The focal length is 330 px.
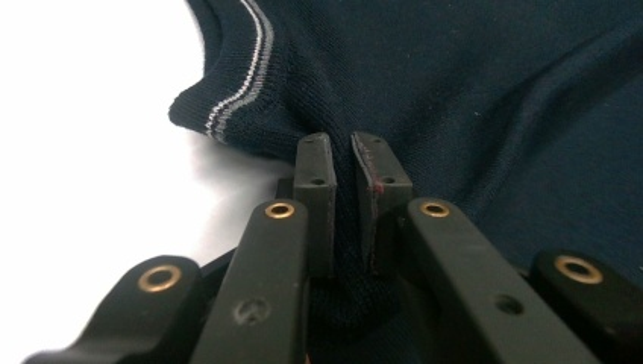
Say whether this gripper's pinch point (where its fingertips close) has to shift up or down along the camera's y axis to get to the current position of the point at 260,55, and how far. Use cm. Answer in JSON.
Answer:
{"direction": "up", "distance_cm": 4.8}

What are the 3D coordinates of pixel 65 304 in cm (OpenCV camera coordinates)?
(-8.4, 4.0, 10.8)

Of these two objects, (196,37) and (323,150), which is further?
(196,37)

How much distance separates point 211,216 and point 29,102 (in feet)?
0.32

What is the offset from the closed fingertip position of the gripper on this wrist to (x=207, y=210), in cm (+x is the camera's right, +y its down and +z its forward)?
(-5.1, 1.6, 2.6)

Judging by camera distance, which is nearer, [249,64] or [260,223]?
[260,223]

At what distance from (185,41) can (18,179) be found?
0.326ft

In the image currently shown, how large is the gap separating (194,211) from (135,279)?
74 millimetres

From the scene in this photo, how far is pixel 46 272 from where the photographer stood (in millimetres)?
112

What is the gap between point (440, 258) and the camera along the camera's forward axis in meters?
0.06

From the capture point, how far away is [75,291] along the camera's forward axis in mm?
110

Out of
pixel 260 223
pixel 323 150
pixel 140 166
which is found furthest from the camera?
pixel 140 166

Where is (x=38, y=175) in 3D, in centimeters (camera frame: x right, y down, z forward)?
(-11.2, -0.3, 12.9)

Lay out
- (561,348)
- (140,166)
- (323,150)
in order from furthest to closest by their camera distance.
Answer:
(140,166) → (323,150) → (561,348)

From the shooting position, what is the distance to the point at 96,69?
0.16 metres

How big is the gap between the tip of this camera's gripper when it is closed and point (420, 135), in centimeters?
7.6

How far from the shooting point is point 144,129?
14.6 cm

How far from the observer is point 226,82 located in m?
0.13

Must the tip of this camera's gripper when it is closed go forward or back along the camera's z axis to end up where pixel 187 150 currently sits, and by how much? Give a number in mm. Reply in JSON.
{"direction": "forward", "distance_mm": 37}

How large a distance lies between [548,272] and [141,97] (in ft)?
0.55

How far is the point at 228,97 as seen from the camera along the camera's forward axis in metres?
0.12

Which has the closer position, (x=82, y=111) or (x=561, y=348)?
(x=561, y=348)

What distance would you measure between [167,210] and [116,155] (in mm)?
35

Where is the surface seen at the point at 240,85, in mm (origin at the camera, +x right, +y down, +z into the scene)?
(-32, -38, 128)

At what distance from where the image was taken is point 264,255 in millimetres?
64

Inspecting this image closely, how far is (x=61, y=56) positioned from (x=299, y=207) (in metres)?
0.16

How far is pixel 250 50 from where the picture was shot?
138 mm
